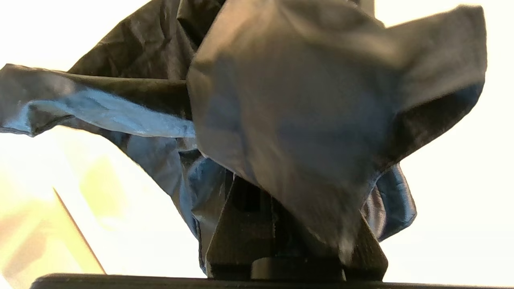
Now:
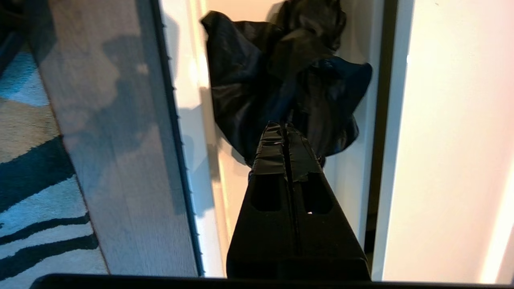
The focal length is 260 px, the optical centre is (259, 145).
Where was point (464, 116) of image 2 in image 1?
[495, 122]
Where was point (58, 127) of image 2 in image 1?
out of view
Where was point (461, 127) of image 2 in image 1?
[489, 140]
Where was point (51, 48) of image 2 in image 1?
out of view
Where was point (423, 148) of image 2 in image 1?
[426, 185]
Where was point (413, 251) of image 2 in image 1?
out of view
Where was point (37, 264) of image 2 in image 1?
out of view
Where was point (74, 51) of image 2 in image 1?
out of view
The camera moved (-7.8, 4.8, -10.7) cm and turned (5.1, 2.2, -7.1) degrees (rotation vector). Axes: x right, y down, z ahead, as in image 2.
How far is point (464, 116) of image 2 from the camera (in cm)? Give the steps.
Same point in image 1: (495, 122)
Lens distortion: small
Without the rotation = (495, 122) rotated by (-5.1, -2.2, 7.1) degrees = (477, 173)
Disparity in y = 173 - 116 = 57 px
Pixels from centre = 173 - 145 = 28 px
Depth = (focal length * move down - pixels from centre * move ahead) / disparity = (260 * 4.8 - 28 * (-10.7)) / 57 = (1248 - (-299.6)) / 57 = 1547.6 / 57 = 27.2 cm
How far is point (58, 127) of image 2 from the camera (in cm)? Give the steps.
Same point in image 1: out of view, so can't triangulate
Depth ~ 53.6 cm
